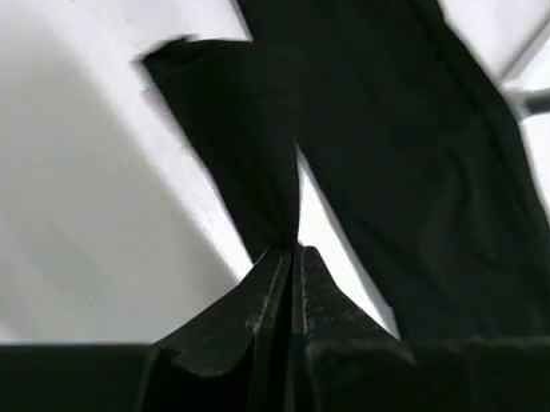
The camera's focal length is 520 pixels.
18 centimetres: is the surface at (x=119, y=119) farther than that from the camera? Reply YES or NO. YES
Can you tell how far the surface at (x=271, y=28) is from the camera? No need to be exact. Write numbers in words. forty-two centimetres
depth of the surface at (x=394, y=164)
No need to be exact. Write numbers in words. forty-six centimetres
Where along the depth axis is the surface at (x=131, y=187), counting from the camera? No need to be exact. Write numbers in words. thirty-eight centimetres
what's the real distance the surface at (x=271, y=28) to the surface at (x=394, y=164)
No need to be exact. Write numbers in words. sixteen centimetres
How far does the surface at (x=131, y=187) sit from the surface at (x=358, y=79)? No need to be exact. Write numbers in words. twenty-one centimetres
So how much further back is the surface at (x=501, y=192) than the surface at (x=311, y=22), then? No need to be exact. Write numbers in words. seven centimetres
